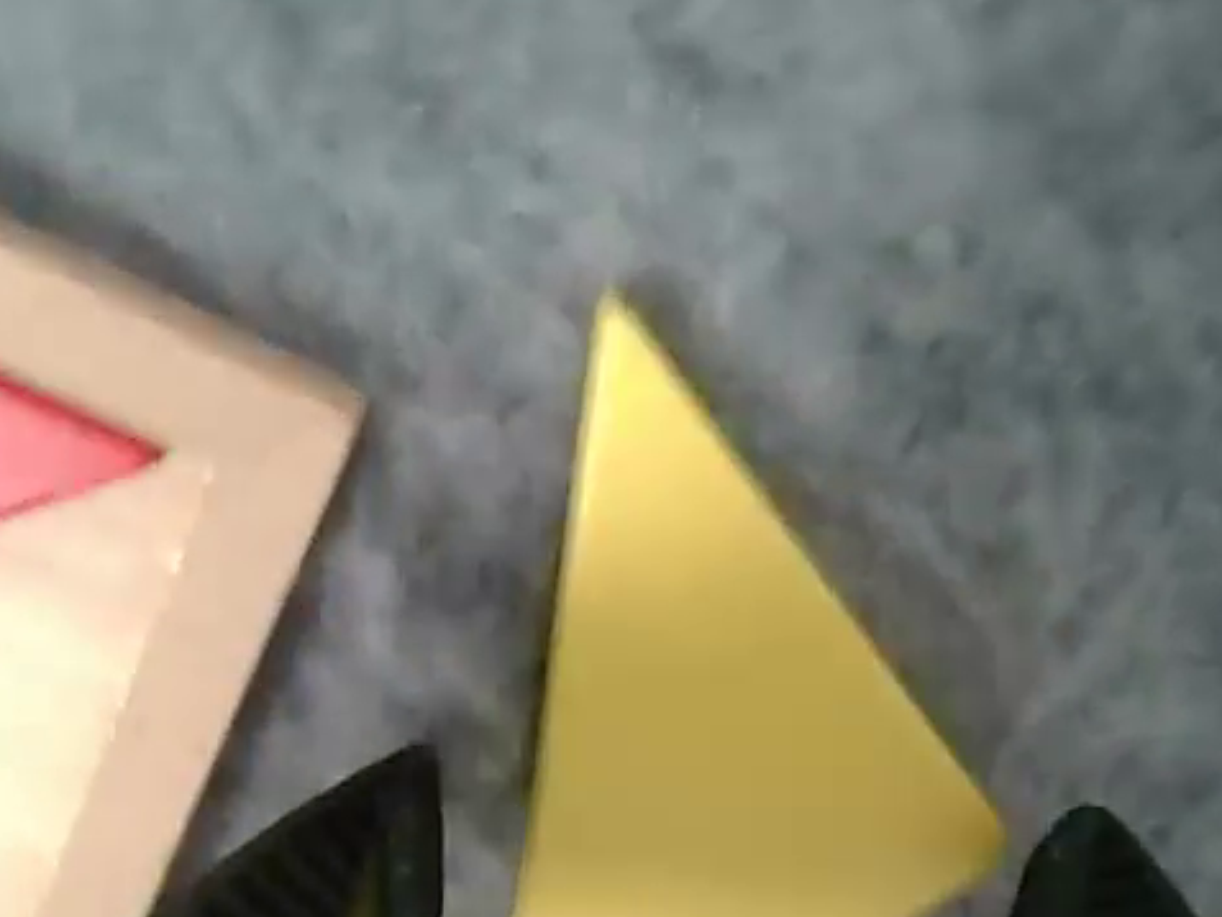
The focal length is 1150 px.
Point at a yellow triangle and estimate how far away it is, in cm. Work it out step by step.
Position in the image: (710, 759)
Edges: (538, 726), (977, 785)
Size in the image = sqrt((977 - 538)**2 + (785 - 726)**2) = 443 px
Actual size ~ 4.2 cm
Distance from the camera = focal length * actual size / size in the image = 1150 * 4.2 / 443 = 10.9 cm
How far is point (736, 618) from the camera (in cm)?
10.3
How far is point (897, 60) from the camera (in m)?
0.096
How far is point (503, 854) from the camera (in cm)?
12.3
